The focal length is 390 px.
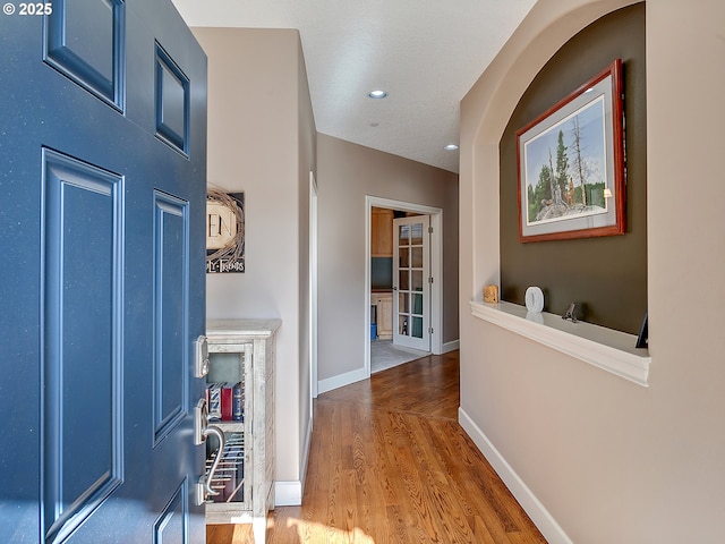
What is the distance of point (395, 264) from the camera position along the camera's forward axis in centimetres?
616

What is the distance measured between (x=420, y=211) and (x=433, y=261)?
0.74m

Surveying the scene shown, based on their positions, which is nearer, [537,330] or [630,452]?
[630,452]

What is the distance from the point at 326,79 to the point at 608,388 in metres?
2.52

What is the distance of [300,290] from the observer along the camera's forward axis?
2348 millimetres

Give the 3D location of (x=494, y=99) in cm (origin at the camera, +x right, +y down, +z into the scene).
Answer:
(84, -111, 251)

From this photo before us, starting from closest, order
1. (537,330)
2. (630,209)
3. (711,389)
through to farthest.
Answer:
1. (711,389)
2. (630,209)
3. (537,330)

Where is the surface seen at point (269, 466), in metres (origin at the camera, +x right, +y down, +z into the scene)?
(-0.47, 0.98, 1.97)

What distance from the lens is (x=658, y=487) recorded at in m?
1.21

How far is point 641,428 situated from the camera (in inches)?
50.4

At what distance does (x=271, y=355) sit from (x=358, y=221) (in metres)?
2.58

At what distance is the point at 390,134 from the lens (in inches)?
156

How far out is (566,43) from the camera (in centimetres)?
205

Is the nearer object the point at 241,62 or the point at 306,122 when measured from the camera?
the point at 241,62

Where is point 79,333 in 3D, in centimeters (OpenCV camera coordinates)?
(-38, 8, 53)

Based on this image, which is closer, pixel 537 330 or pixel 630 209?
pixel 630 209

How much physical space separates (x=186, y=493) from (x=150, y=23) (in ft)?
3.16

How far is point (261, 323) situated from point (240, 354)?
18 cm

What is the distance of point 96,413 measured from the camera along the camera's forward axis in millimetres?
561

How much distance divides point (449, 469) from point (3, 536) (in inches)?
97.8

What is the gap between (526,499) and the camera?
2055 millimetres

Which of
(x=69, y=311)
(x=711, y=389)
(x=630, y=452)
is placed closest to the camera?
(x=69, y=311)

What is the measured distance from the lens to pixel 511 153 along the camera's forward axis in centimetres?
267
